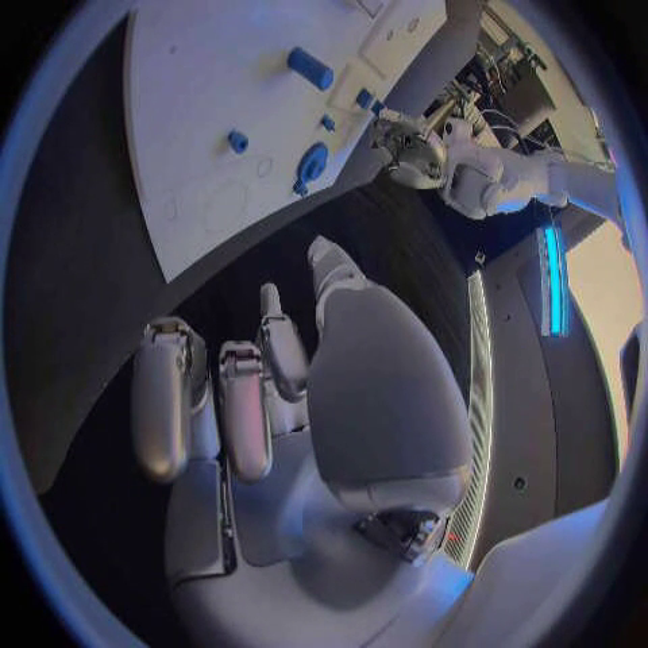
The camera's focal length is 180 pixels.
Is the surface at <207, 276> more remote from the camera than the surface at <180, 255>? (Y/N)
Y
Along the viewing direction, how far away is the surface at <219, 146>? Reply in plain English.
That's 10.8 cm.
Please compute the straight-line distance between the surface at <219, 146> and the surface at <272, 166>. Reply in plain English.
That's roughly 9.6 cm.
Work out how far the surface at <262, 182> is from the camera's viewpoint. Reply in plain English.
Close to 20.2 cm.
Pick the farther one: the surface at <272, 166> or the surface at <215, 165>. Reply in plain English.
Looks like the surface at <272, 166>.
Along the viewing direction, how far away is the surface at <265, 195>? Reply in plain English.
I'd say 22.7 cm.
